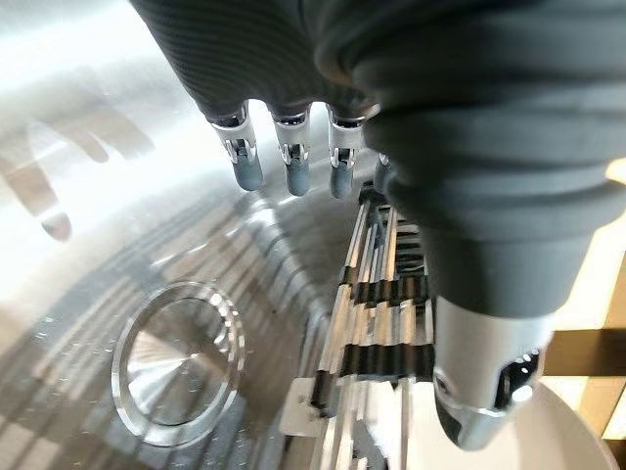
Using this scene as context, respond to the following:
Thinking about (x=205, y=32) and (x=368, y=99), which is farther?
(x=368, y=99)

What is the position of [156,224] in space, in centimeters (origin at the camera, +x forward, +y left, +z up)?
(28.6, 15.1, 2.6)

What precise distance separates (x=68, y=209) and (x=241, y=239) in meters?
0.180

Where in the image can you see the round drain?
[176, 362]

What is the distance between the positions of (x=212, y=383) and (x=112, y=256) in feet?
0.507

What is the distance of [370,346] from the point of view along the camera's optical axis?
0.200 meters

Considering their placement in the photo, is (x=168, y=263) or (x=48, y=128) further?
(x=168, y=263)

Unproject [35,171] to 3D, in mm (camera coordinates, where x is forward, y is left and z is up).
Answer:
(214, 199, 56)

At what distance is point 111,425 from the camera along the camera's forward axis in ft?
0.729

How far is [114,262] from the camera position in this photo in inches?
9.72

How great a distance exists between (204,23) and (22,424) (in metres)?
0.243

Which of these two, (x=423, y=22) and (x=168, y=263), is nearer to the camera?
(x=423, y=22)

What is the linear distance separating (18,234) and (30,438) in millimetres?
127

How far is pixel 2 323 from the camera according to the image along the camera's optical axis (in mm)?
183

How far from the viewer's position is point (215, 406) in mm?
307

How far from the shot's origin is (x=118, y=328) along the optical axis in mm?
239

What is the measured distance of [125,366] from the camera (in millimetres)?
239

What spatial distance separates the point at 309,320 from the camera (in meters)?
0.505
